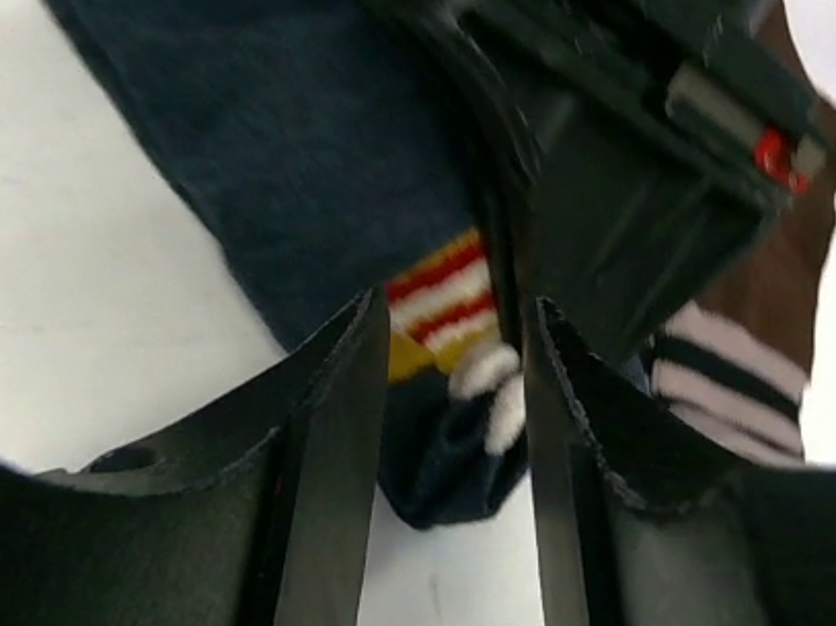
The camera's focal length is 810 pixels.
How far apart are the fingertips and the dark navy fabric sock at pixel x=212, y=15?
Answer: approx. 4.0 inches
